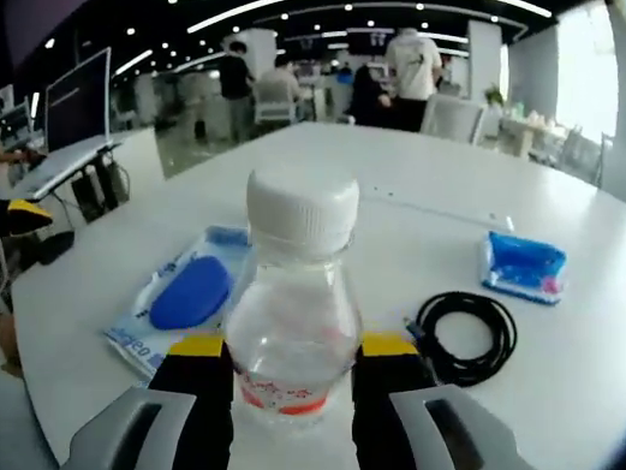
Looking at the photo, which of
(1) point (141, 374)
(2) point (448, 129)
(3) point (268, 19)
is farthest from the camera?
(3) point (268, 19)

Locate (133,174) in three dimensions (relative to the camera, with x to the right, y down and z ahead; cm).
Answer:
(-131.3, -43.4, 150.5)

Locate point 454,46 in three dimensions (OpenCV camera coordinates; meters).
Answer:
(3.103, -3.847, 3.616)

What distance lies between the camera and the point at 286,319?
0.085 metres

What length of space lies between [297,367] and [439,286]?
22.5cm

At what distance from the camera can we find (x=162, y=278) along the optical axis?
0.861 ft

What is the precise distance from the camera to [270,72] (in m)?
2.465

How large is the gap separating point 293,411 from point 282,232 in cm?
8.8

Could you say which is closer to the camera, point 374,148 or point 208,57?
point 374,148

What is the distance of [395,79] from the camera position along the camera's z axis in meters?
2.029

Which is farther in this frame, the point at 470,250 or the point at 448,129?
the point at 448,129

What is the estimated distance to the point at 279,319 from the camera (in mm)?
85

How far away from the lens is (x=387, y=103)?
6.596 feet

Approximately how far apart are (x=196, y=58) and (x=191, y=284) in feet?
18.224

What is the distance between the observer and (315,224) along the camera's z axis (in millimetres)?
64

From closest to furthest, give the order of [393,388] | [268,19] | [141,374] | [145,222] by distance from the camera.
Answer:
[393,388]
[141,374]
[145,222]
[268,19]

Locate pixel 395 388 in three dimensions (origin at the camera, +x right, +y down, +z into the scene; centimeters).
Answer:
(2.8, 5.0, 6.9)

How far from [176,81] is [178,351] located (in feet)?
18.067

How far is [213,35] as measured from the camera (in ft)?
12.072

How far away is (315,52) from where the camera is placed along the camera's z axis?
8.738 ft

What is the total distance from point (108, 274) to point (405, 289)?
38.3 centimetres

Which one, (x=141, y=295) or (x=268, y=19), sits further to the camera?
(x=268, y=19)

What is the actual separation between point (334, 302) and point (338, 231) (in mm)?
31
